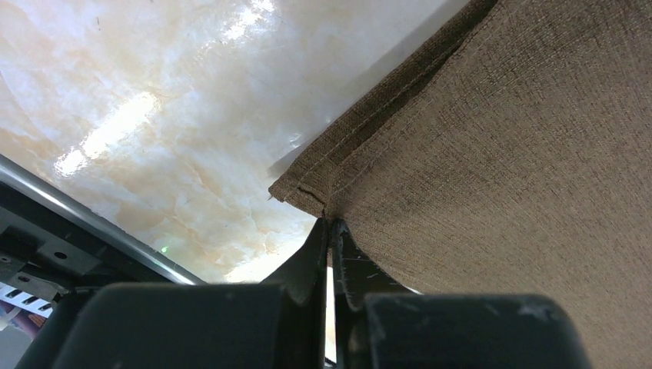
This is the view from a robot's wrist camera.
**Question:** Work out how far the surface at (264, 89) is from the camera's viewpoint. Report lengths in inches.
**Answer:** The depth is 5.1 inches.

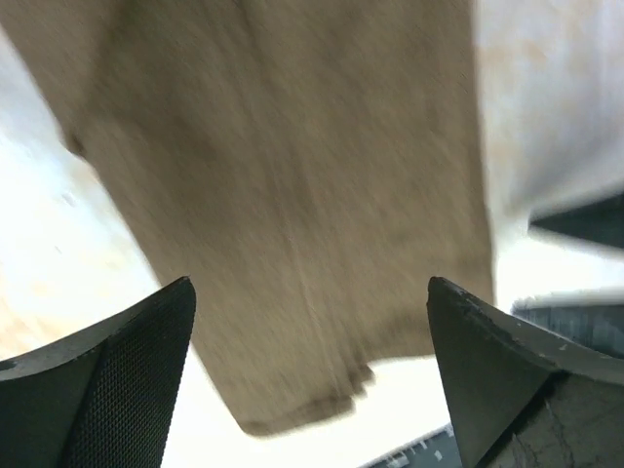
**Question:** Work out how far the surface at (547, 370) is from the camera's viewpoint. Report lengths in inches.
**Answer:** The depth is 2.9 inches.

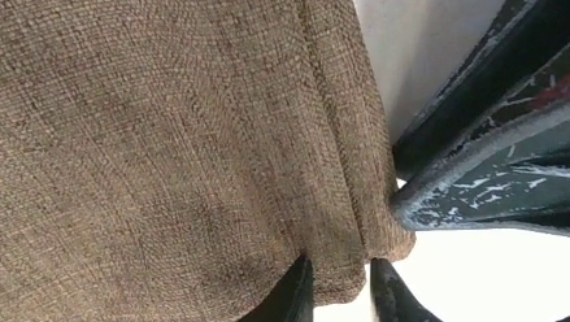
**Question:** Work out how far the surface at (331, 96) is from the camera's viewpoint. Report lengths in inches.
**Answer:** The depth is 5.2 inches.

